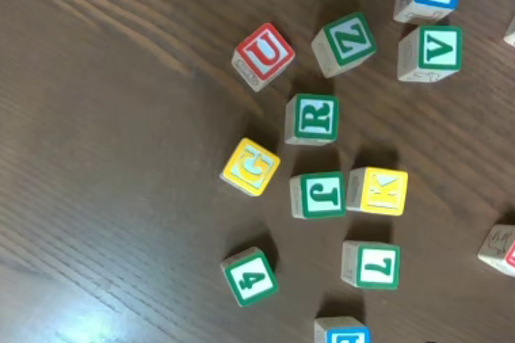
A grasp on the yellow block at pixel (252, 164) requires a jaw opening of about thirty millimetres.
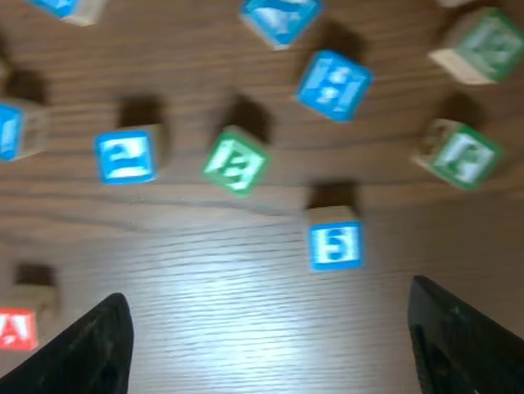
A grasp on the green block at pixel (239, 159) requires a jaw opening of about thirty-two millimetres.
